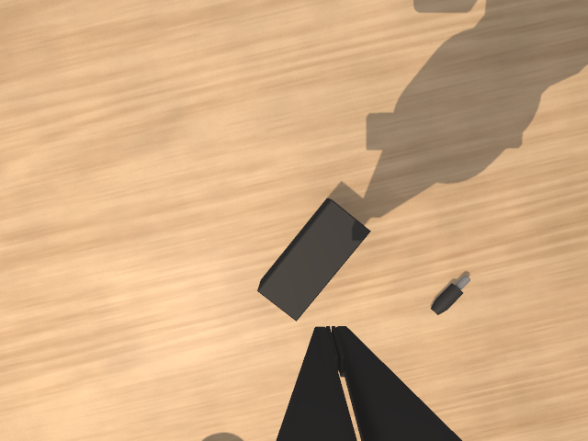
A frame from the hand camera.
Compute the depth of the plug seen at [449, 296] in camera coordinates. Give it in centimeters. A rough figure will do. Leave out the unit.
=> 25
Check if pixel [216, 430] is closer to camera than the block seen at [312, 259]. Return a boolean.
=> false
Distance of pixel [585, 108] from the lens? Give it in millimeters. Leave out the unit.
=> 252
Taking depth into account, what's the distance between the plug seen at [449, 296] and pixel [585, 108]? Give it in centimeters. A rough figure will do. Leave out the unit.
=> 17
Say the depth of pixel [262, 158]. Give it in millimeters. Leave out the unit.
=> 253
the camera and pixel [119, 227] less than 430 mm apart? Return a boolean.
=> true
